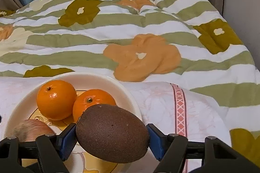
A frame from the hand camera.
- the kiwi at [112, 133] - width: 5.7 centimetres
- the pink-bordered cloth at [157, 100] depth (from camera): 25.6 centimetres
